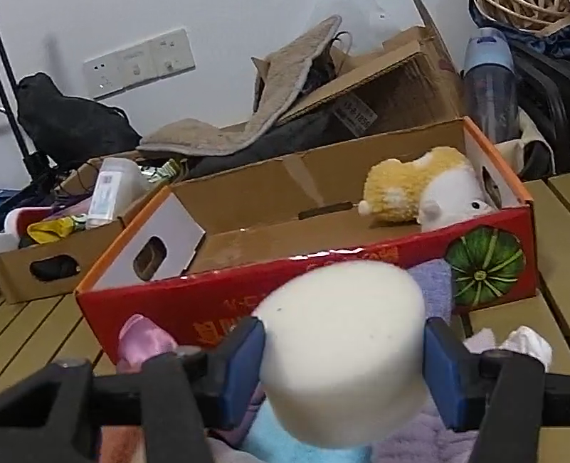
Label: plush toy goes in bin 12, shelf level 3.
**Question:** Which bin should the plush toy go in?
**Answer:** The plush toy should go in bin 12.

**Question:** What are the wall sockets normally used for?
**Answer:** Plugging in electrical devices

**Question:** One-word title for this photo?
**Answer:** Tidying

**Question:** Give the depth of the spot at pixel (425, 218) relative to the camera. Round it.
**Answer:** 40 cm

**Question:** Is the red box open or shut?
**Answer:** Open at the top

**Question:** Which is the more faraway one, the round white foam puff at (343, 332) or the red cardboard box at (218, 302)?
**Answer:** the red cardboard box

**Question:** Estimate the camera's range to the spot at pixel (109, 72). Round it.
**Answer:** 108 cm

